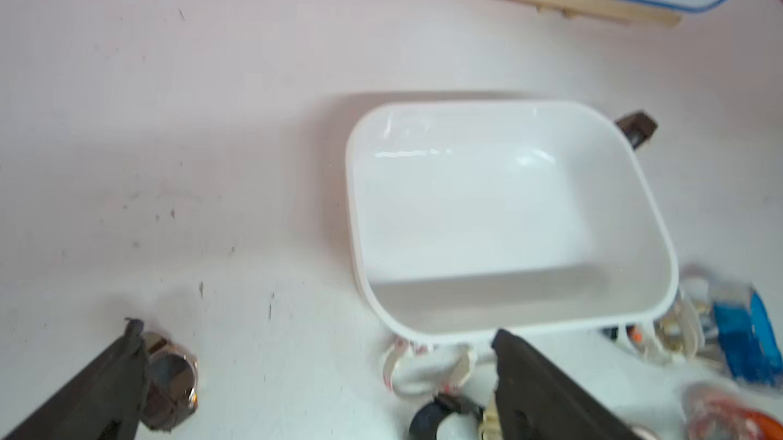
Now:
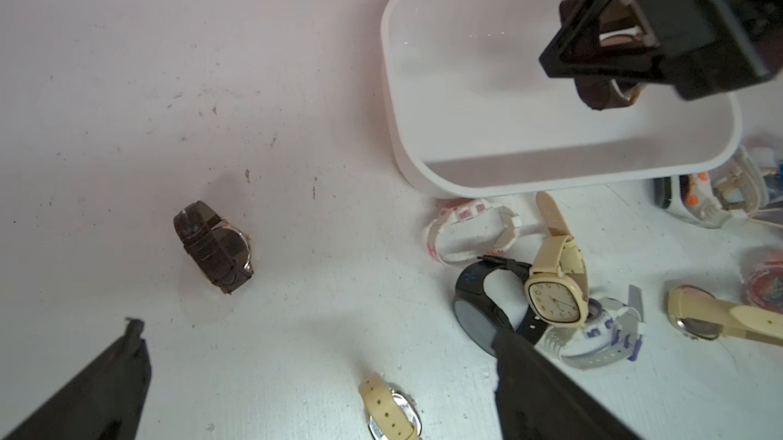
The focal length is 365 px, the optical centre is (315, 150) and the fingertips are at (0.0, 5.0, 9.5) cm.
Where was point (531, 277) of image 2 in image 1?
[484, 423]
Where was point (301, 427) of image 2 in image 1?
out of view
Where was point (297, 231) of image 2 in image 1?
[249, 355]
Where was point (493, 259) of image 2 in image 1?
[446, 402]
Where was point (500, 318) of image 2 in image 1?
out of view
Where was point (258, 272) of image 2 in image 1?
[203, 403]
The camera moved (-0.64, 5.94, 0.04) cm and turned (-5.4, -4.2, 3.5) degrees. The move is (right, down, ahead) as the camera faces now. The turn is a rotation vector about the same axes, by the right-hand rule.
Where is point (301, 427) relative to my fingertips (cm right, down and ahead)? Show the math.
Same point in image 1: out of view, so can't triangulate
Depth ≈ 24.8 cm
Right of the camera ≈ -0.9 cm
Down from the camera ≈ 17.7 cm
Offset = (right, down, depth) - fingertips = (-0.9, 17.7, 24.8) - (0.0, 5.0, 9.5) = (-0.9, 12.7, 15.3) cm
Between the fingers? no
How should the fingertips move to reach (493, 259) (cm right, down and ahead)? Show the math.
Same point in image 1: (446, 402)
Lens distortion: small, but non-square pixels can throw off triangulation
Depth ≈ 25.1 cm
Right of the camera ≈ 12.2 cm
Down from the camera ≈ 7.1 cm
Offset = (right, down, depth) - fingertips = (12.2, 7.1, 25.1) - (0.0, 5.0, 9.5) = (12.2, 2.1, 15.6) cm
Between the fingers? no
